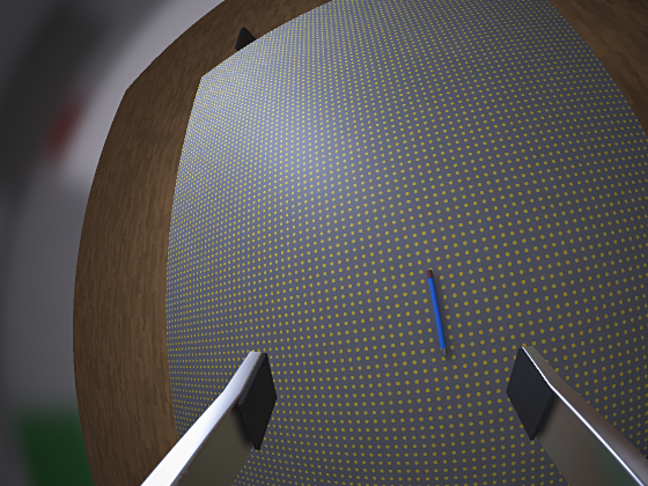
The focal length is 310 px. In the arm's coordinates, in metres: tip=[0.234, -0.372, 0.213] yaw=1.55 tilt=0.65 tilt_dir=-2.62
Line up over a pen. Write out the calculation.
Pen: at (436, 311)
Going straight down, the gripper lands at: (459, 342)
Gap right in the picture ≈ -0.030 m
Gap up in the picture ≈ 0.042 m
Picture right, in the arm's axes = (cos(yaw), sin(yaw)) = (cos(1.55), sin(1.55)) = (0.021, 1.000)
Picture up, in the arm's axes = (-sin(yaw), cos(yaw)) = (-1.000, 0.021)
Move = gap right × picture right + gap up × picture up = -0.030 × (0.021, 1.000) + 0.042 × (-1.000, 0.021) = (-0.043, -0.029) m
Target = tip + move = (0.234, -0.372) + (-0.043, -0.029) = (0.191, -0.401) m
Length of the move = √((-0.043)² + (-0.029)²) = 0.052 m
Lined up before moving (within 0.02 m)? 0.052 ≥ 0.02, so no
